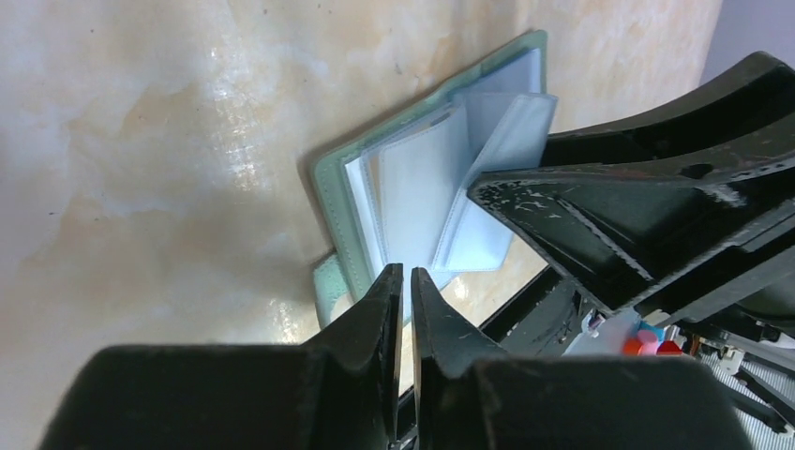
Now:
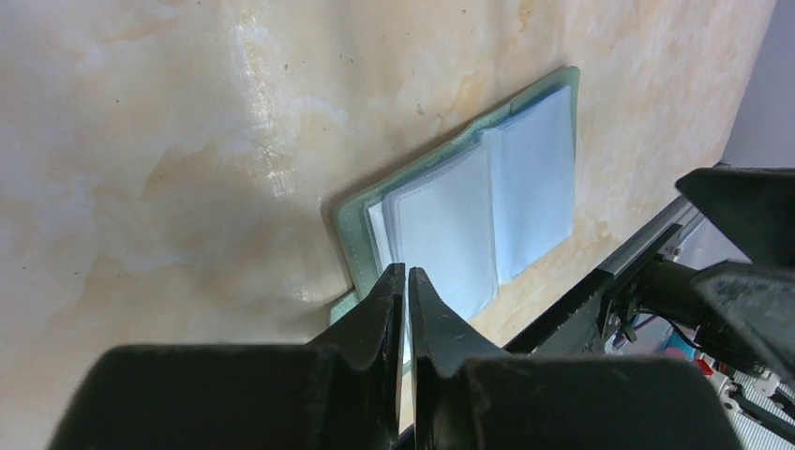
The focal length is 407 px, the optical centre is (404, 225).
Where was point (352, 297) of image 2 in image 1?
[333, 260]
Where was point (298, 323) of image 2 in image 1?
[281, 283]
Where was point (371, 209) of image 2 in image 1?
[349, 166]
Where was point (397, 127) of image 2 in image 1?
[375, 84]
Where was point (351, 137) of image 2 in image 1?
[331, 91]
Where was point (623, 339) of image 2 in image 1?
[599, 320]
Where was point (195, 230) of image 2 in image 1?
[175, 175]
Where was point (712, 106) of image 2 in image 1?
[671, 91]
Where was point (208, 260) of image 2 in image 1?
[189, 209]
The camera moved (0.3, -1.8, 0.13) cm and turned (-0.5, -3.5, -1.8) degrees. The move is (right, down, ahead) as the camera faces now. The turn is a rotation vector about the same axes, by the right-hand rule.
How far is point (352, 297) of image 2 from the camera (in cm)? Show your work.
In image 1: (333, 260)
Lens distortion: small
Without the rotation = (333, 260) rotated by (0.5, 3.5, 1.8) degrees = (357, 254)
Shift in y = 254 - 297 = -43 px
Pixels from centre = 254 - 225 = 29 px
Depth = (focal length · move down - pixels from centre · move ahead) / shift = (407 · (-1.8) - 29 · 0.13) / (-43) = (-732.6 - 3.77) / (-43) = -736.37 / (-43) = 17.1 cm
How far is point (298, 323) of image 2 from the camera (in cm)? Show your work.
In image 1: (281, 283)
Lens distortion: small
Without the rotation = (281, 283) rotated by (0.5, 3.5, 1.8) degrees = (306, 275)
Shift in y = 275 - 323 = -48 px
Pixels from centre = 275 - 225 = 50 px
Depth = (focal length · move down - pixels from centre · move ahead) / shift = (407 · (-1.8) - 50 · 0.13) / (-48) = (-732.6 - 6.5) / (-48) = -739.1 / (-48) = 15.4 cm
